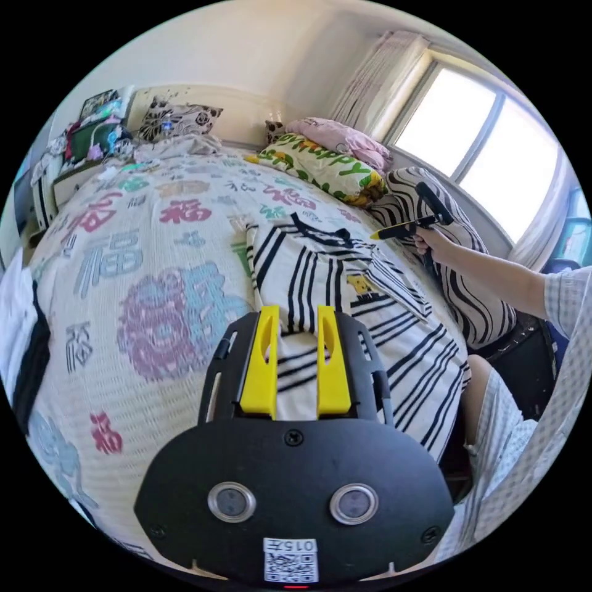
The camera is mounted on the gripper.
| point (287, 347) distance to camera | 277 mm |
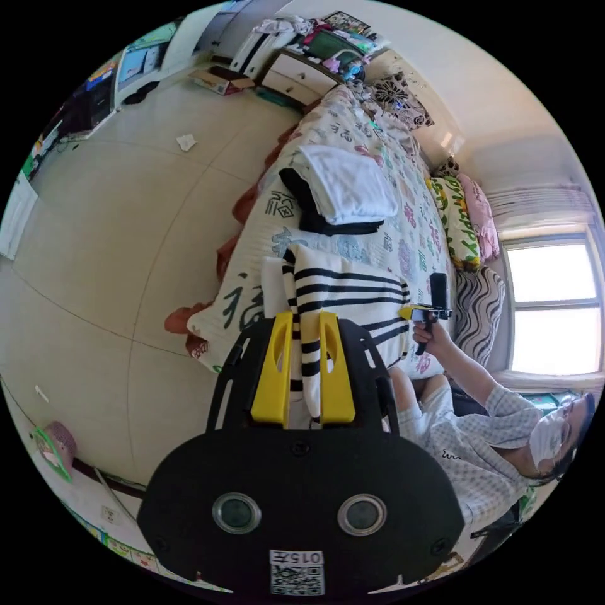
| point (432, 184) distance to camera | 1120 mm |
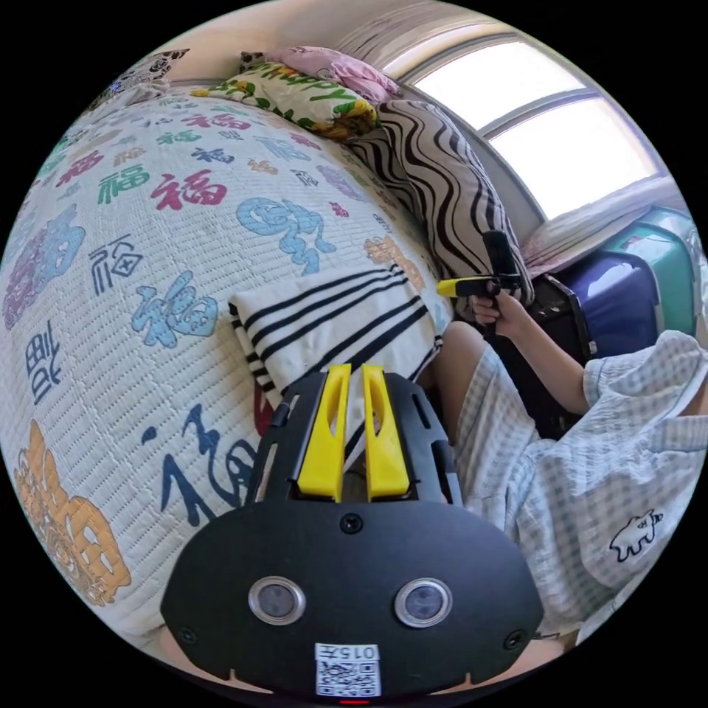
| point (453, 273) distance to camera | 674 mm |
